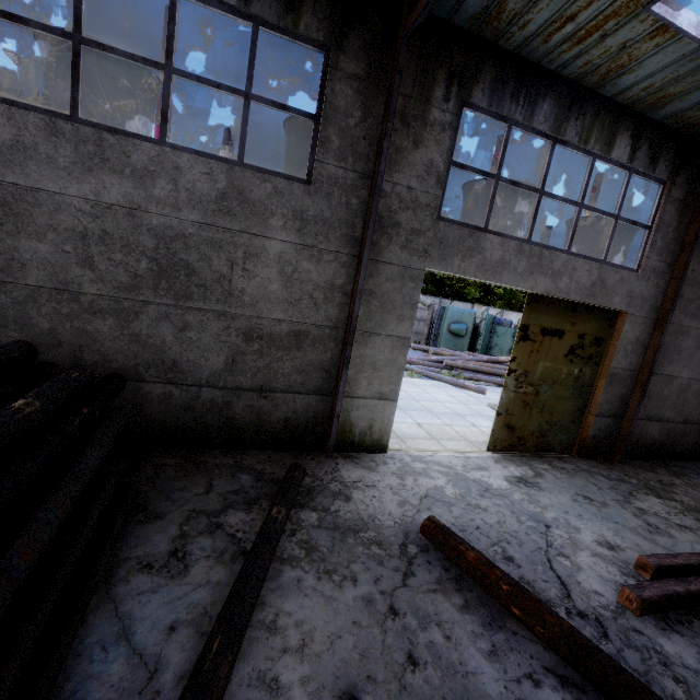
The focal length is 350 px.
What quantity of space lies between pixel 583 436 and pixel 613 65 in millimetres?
8066

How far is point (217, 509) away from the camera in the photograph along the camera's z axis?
483 cm

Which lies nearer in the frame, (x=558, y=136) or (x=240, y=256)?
(x=240, y=256)

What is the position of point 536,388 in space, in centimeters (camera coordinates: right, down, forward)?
(452, 94, 848)

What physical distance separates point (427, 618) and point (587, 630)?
1.91 meters

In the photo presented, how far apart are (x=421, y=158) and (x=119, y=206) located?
4.97 metres

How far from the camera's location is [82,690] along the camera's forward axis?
2.63 meters

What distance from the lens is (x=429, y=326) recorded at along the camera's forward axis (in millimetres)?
24297

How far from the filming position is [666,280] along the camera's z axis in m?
8.62

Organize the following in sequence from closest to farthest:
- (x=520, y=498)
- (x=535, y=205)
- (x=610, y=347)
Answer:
(x=520, y=498)
(x=535, y=205)
(x=610, y=347)

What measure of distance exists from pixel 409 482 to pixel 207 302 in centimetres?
477

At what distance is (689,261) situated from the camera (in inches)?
328

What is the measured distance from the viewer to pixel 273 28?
5.25m

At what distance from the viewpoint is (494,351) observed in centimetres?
2323

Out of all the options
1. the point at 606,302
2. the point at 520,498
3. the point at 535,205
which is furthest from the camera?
the point at 606,302

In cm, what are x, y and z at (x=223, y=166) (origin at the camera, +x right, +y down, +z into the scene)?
(-195, -283, 541)

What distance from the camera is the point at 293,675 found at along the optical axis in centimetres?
299

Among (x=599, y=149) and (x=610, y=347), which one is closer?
(x=599, y=149)

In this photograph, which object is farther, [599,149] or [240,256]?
[599,149]

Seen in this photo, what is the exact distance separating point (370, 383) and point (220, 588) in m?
4.16

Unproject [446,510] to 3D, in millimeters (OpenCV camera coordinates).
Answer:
(1601, 2650, 5789)

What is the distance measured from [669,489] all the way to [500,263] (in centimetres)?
683

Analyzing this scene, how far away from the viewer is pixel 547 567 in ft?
16.0
